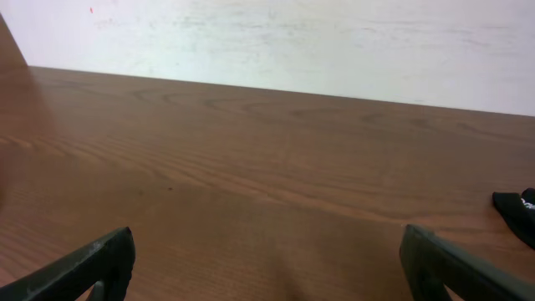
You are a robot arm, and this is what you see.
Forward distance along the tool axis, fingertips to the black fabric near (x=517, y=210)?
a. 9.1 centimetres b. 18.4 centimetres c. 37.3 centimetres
b.
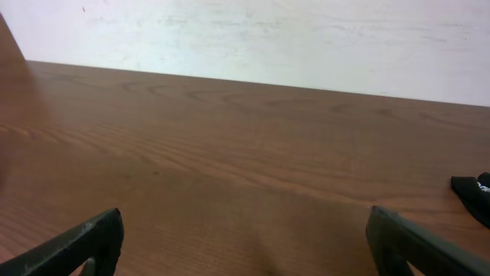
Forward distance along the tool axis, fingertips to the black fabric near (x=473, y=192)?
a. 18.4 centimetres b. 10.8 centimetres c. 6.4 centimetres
a.
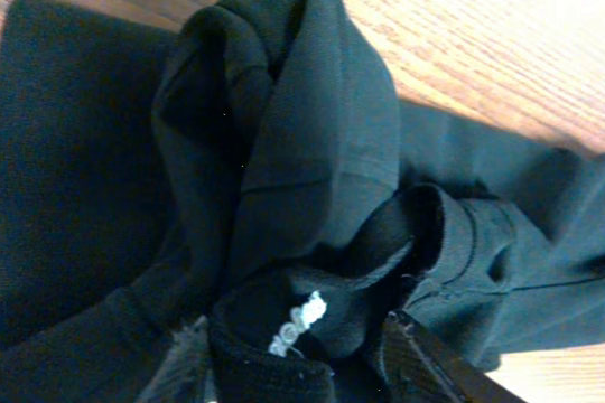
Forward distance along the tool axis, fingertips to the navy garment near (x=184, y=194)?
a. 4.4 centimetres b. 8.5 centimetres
a.
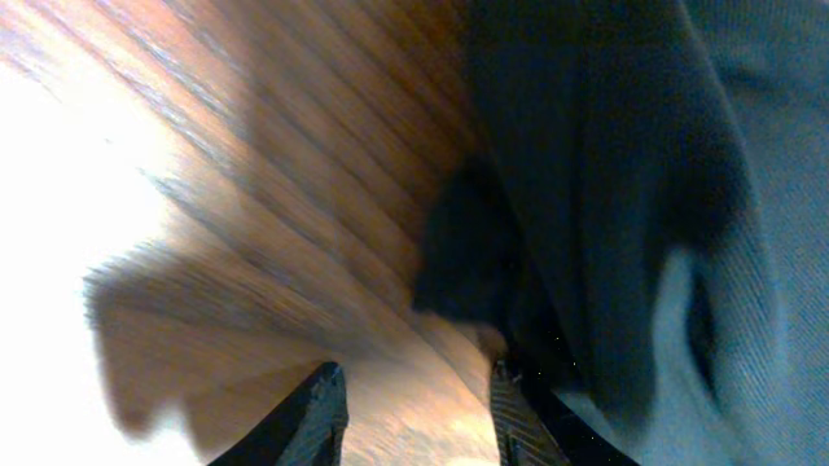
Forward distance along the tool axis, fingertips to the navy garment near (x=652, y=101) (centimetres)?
1.7 centimetres.
